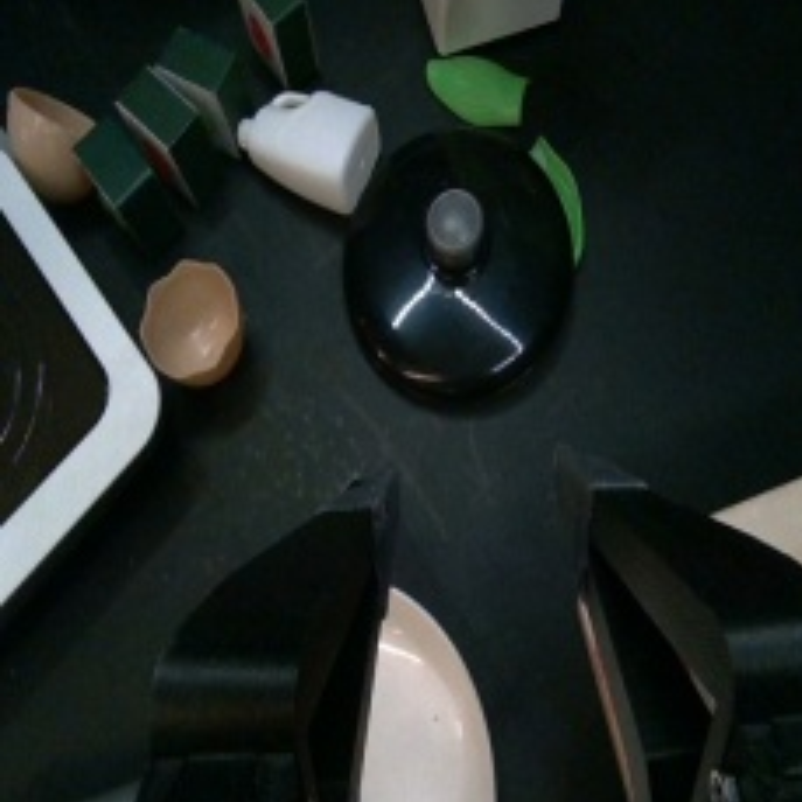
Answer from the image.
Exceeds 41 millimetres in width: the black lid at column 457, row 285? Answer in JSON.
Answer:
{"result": true}
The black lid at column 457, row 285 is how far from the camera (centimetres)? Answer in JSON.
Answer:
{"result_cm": 25.0}
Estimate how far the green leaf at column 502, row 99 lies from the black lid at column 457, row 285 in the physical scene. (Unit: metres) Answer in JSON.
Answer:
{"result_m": 0.094}
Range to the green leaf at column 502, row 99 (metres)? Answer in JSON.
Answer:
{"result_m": 0.291}
